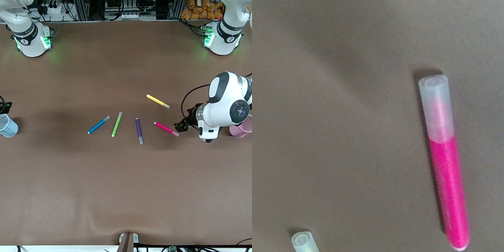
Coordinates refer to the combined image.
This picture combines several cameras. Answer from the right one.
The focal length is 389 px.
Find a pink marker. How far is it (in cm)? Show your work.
Location: (445, 164)
Edge pixels: (433, 165), (459, 161)
Size in the image = √((459 − 433)² + (165 − 161)²) = 26 px
True size ≈ 1.6 cm
Distance = focal length × true size / size in the image = 389 × 1.6 / 26 = 23.9 cm
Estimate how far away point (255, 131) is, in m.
0.231
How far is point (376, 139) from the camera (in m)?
0.232
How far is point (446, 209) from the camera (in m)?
0.252
